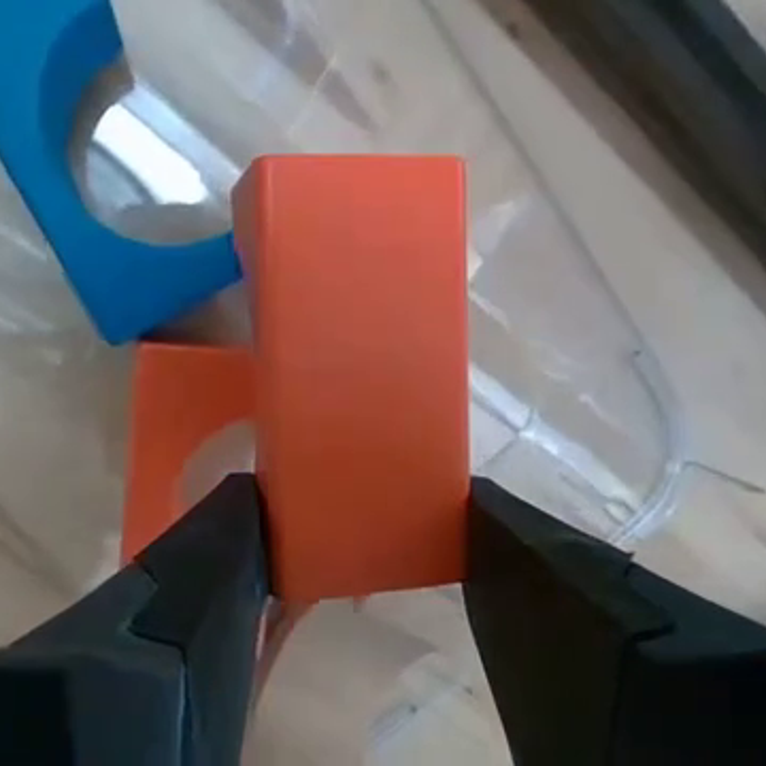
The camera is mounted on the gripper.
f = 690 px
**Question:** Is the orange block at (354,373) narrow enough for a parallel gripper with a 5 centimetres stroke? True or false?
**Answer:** True

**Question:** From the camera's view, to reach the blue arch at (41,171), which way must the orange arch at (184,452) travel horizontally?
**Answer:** Left

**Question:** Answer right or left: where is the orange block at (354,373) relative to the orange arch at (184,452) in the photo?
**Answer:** Right

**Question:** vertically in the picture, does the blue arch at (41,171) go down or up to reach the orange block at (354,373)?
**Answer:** Down

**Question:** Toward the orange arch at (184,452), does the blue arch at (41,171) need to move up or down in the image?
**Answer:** Down

